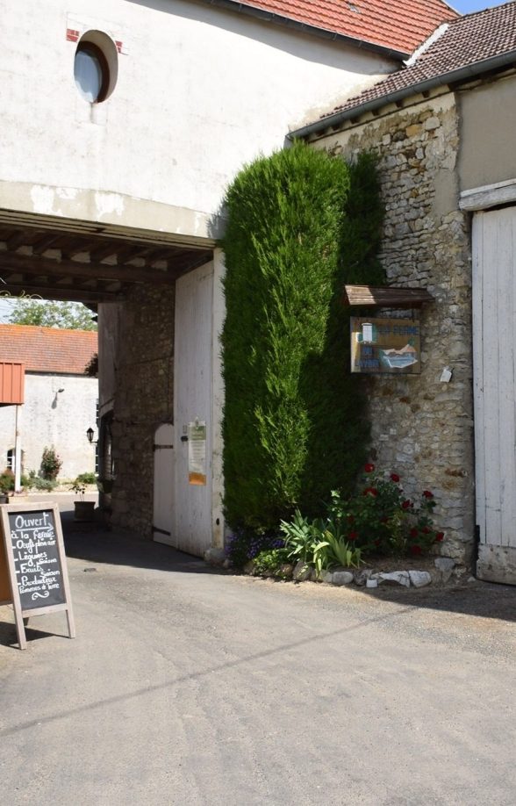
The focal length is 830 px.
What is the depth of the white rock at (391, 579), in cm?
829.7
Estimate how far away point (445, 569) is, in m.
8.516
